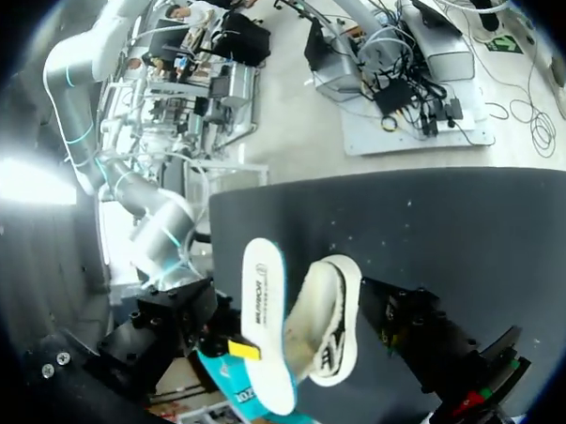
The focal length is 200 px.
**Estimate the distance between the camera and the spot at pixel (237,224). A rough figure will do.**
55 cm.

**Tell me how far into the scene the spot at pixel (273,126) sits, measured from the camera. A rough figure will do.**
155 cm.

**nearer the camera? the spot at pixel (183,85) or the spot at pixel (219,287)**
The spot at pixel (219,287).

